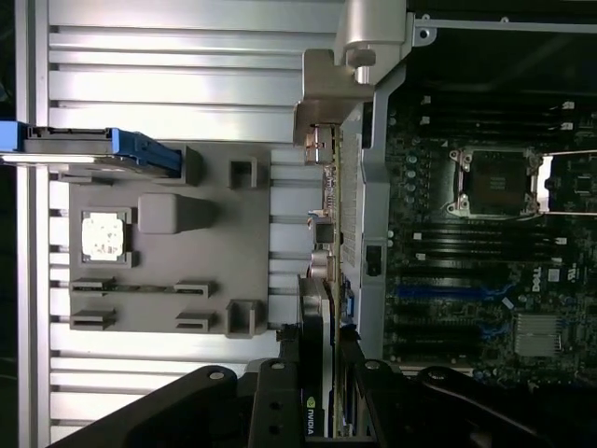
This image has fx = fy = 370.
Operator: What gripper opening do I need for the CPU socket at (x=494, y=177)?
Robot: Around 8.5 cm, I'd say.
